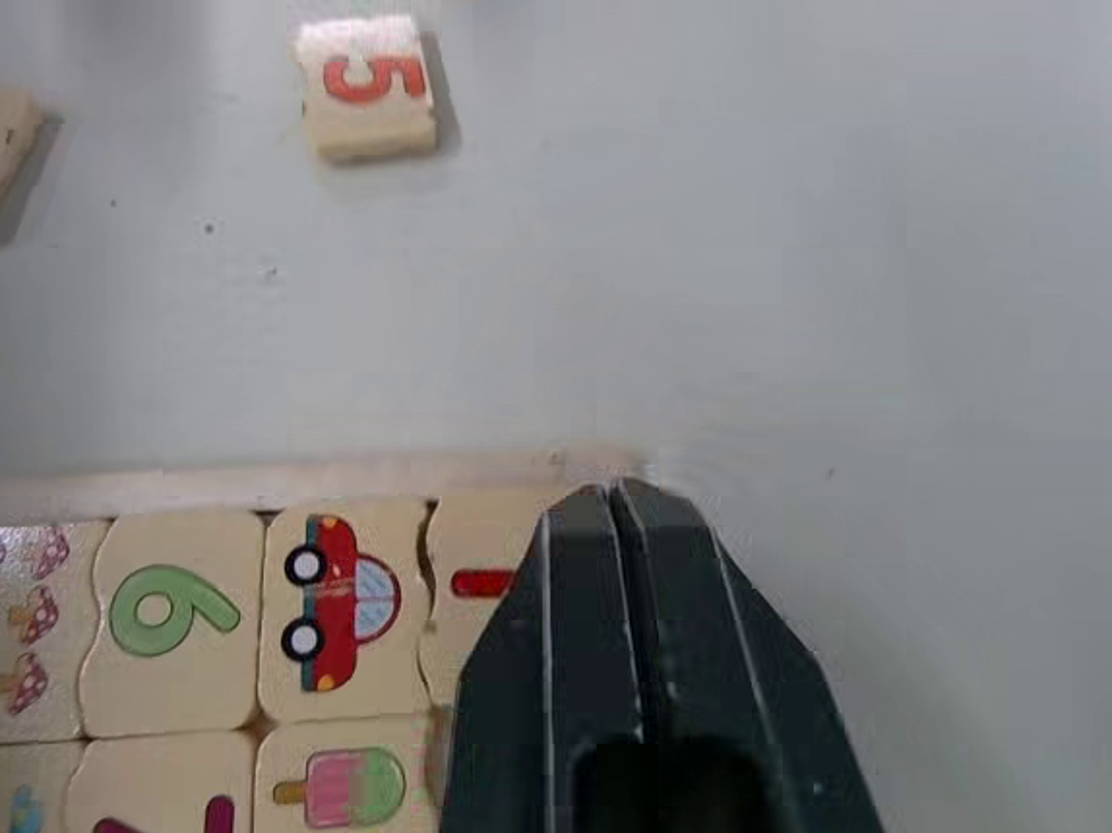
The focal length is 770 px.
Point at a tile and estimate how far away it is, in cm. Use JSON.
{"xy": [171, 659], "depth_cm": 12.4}
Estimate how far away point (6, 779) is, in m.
0.118
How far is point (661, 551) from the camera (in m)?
0.077
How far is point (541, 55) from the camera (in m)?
0.167
